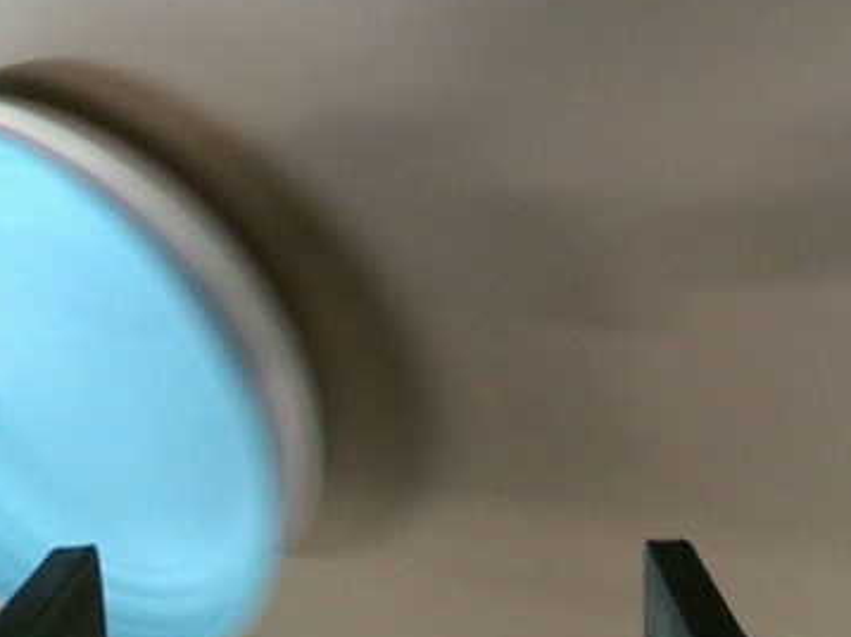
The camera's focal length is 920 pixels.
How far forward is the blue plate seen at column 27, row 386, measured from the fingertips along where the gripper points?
16.4 centimetres in the pointing direction.

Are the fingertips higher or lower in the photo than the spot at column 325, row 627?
The fingertips are higher in the photo.

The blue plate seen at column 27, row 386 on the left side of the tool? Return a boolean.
True

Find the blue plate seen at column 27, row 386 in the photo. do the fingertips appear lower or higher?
The fingertips are lower in the photo.

